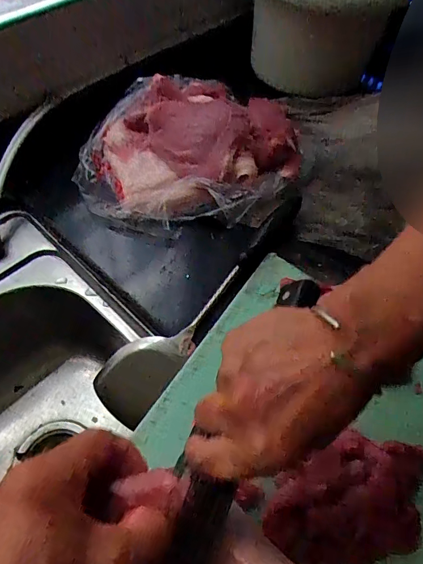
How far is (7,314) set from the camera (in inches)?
21.88

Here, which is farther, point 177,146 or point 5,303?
point 5,303

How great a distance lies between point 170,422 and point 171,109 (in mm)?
364

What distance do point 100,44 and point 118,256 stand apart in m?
0.517

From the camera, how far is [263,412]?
208 millimetres

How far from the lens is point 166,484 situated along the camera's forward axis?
0.213m

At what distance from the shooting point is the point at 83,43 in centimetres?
73.6

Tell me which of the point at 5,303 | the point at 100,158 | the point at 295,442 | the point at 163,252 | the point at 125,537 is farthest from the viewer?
the point at 5,303

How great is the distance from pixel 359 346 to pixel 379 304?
0.085 ft

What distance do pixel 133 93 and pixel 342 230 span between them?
33.5cm

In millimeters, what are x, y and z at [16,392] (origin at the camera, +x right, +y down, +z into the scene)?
(-282, 159, 561)

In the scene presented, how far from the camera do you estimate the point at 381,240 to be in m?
0.459

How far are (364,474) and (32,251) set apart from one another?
0.430 m

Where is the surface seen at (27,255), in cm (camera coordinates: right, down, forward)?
(-22.8, -3.3, 48.1)

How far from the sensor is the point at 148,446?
1.091 feet

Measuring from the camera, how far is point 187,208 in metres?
0.463

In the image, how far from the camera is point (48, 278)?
469mm

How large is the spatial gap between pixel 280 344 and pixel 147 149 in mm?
352

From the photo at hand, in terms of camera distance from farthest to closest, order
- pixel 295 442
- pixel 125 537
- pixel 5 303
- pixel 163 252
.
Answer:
1. pixel 5 303
2. pixel 163 252
3. pixel 295 442
4. pixel 125 537

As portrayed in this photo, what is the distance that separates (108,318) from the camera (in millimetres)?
449

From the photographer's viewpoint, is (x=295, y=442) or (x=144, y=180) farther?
(x=144, y=180)

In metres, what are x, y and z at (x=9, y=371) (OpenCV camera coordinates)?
(-0.290, 0.129, 0.559)

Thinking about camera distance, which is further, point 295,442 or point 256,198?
point 256,198
